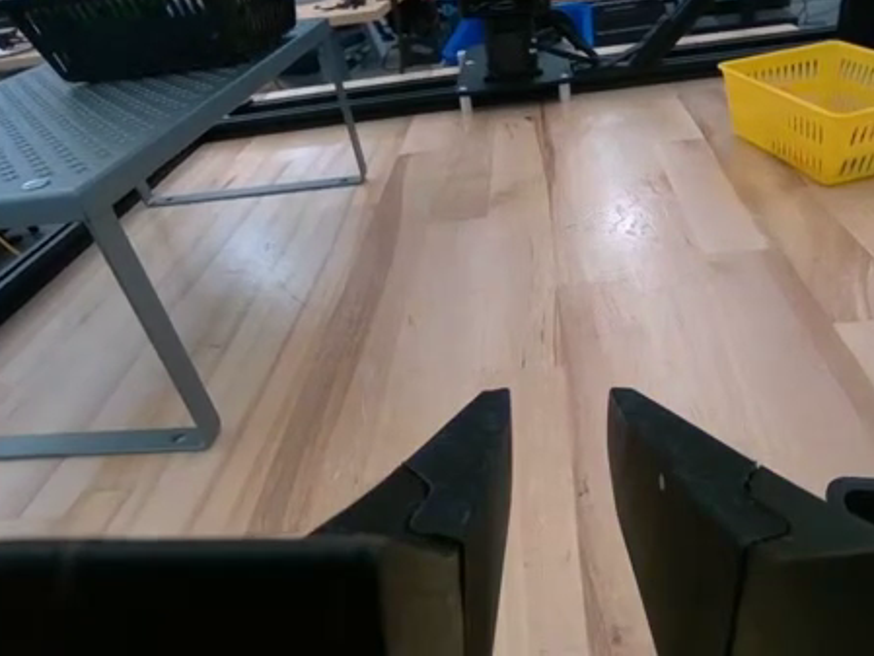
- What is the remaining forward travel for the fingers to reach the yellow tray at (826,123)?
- Approx. 33.6 centimetres
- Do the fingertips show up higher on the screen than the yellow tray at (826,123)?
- No
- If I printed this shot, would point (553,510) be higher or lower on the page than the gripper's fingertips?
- Lower
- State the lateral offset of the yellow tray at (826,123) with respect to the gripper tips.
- 20.1 centimetres right
